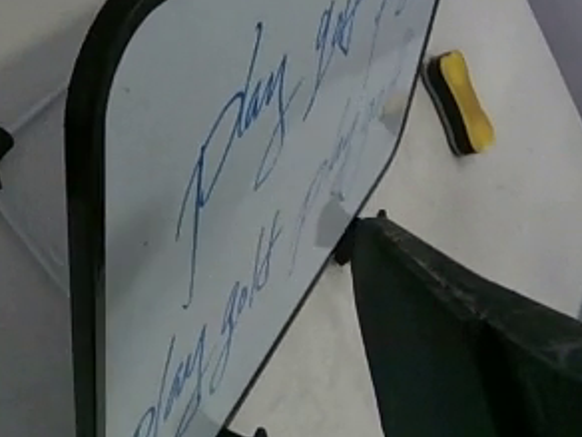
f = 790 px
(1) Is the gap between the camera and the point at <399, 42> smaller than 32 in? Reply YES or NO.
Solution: YES
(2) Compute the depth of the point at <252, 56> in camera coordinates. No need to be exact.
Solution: 19 cm
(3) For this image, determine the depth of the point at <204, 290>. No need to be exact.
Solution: 22 cm
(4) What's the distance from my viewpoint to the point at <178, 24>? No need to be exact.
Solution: 14 cm
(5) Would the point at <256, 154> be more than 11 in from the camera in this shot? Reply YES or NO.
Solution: NO
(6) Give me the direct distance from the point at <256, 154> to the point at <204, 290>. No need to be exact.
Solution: 4 cm
